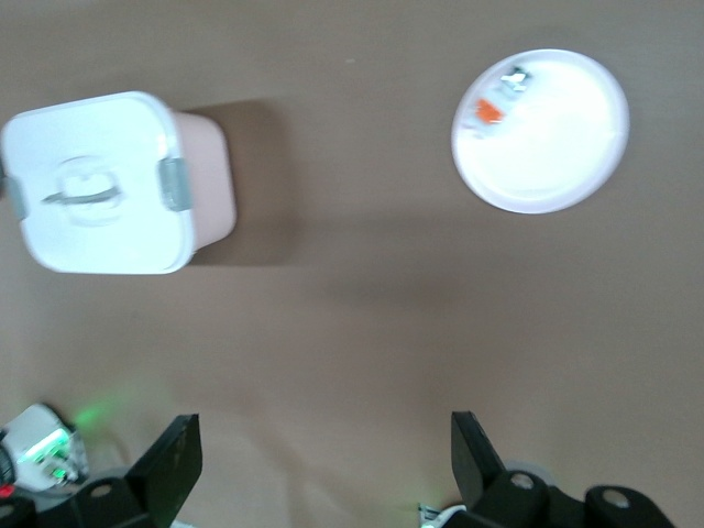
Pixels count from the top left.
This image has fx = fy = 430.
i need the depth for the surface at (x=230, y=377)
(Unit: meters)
0.799 m.

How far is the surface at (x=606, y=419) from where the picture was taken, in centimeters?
56.3 cm.

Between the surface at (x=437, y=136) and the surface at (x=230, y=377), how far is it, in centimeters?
56.5 cm.

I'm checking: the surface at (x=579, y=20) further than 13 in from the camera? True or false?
True.

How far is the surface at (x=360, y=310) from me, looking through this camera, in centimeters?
66.0 cm.

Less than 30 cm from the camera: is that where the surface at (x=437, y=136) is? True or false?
False.

